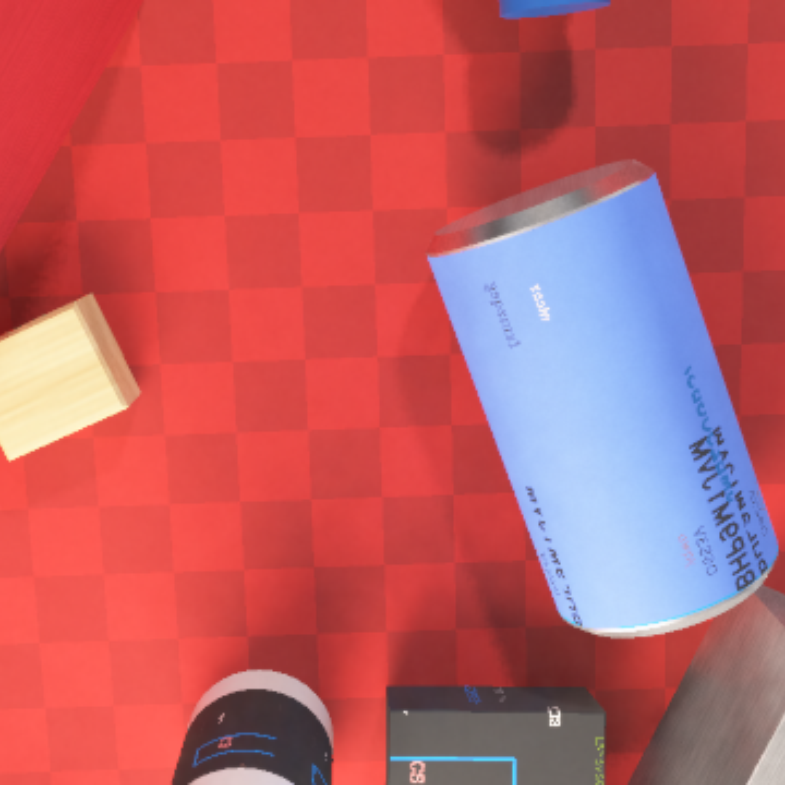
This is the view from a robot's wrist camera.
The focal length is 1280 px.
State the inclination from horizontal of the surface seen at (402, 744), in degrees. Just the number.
12
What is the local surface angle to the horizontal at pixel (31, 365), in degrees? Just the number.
0
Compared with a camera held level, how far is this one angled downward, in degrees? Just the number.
79
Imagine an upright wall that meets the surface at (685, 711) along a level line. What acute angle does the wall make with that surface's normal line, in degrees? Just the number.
90
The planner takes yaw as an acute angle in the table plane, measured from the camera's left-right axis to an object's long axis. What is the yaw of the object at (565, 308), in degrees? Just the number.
69
